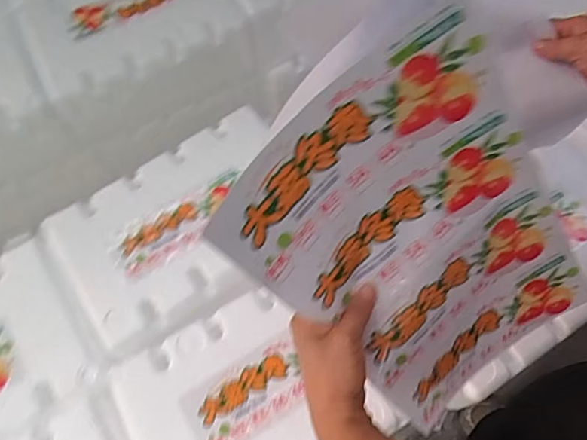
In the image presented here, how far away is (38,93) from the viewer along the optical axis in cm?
85.4

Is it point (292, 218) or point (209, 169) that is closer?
point (292, 218)

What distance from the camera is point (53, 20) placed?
2.982ft

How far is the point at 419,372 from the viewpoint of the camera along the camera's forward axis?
47.9 cm

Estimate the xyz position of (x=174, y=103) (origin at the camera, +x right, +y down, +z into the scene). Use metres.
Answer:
(-0.240, -0.236, 0.988)

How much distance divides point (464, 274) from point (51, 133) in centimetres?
74.5

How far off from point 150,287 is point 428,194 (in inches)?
17.52

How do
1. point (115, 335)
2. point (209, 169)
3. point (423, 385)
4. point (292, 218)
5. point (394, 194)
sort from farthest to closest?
point (209, 169)
point (115, 335)
point (423, 385)
point (394, 194)
point (292, 218)

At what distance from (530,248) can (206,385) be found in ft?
1.404

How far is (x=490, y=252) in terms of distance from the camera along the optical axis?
456 millimetres

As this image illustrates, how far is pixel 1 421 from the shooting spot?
2.093 ft

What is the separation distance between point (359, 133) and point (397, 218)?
92mm

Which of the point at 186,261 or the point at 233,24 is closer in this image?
the point at 186,261

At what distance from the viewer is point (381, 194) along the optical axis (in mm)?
393

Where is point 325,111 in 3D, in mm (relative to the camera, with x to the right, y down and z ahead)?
(22, -76, 337)

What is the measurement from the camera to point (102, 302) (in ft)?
2.261

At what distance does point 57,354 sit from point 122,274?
0.132m

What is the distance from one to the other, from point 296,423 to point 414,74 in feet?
1.489

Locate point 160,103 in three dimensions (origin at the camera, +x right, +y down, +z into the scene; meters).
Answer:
(-0.263, -0.232, 0.974)

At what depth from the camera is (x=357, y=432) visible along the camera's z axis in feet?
1.211

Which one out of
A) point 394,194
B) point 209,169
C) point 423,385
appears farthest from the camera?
point 209,169

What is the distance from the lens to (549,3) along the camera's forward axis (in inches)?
34.33

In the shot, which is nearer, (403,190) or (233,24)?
(403,190)
